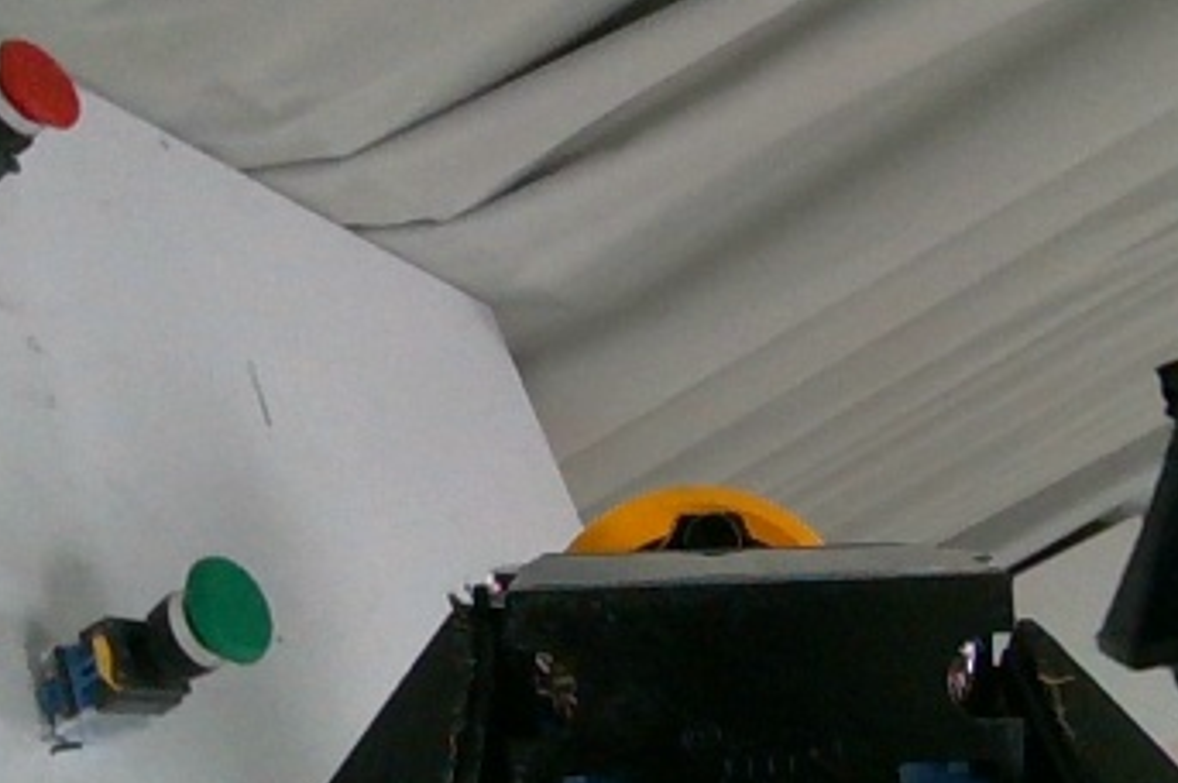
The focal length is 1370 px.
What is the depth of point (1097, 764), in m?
0.081
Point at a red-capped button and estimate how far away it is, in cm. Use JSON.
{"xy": [36, 84], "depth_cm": 50.5}
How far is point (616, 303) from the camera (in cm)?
107.5
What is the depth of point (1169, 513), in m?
0.298
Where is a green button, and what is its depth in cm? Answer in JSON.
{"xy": [228, 613], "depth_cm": 45.8}
